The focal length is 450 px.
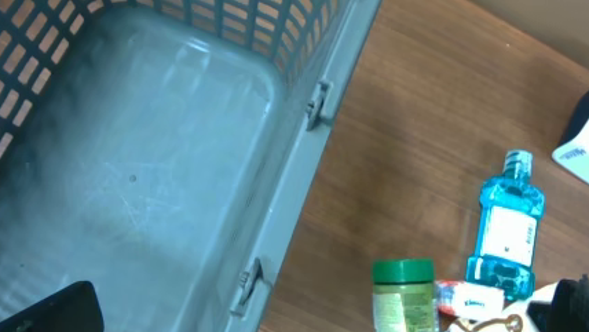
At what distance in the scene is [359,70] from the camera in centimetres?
55.9

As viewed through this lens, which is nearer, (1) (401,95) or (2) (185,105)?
(2) (185,105)

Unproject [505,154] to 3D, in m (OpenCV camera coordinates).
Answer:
(0.273, -0.014, 0.557)

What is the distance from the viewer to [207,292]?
448mm

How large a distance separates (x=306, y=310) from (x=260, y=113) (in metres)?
0.220

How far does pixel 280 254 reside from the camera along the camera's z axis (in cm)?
23.3

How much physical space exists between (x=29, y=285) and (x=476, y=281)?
45.5 centimetres

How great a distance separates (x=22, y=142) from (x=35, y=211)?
0.225 ft

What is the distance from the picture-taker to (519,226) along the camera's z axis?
1.644 feet

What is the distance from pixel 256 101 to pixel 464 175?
0.271 meters

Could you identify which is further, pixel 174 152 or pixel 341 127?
pixel 341 127

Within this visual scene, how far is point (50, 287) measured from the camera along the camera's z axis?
43.9 cm

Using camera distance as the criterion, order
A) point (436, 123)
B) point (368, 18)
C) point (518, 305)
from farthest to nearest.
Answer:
point (436, 123)
point (518, 305)
point (368, 18)

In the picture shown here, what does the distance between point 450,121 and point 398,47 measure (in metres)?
0.119

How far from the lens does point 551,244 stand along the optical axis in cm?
53.7

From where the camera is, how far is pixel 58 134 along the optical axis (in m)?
0.464

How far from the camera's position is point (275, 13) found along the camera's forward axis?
424 mm

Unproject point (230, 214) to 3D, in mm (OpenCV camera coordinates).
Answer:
(-64, 49, 467)

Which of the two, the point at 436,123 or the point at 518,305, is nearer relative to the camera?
the point at 518,305

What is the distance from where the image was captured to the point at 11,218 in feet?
1.456

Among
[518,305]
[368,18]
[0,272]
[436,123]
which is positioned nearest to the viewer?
[368,18]

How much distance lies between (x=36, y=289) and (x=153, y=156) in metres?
0.161

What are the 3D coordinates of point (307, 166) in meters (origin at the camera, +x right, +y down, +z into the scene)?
(0.008, 0.000, 0.245)
